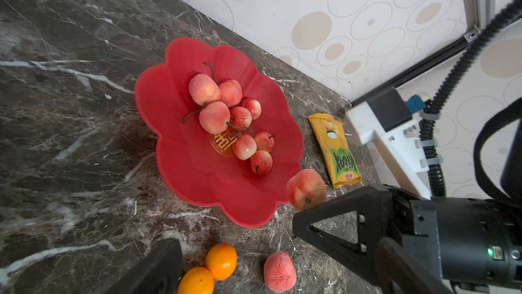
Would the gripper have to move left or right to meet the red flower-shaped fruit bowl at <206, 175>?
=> From what I can see, left.
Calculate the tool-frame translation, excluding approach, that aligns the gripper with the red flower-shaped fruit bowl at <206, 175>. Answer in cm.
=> It's 9.3 cm left and 7.4 cm down in the gripper's frame.
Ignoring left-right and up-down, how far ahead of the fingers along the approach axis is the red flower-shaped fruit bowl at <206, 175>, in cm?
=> Around 14.8 cm to go.
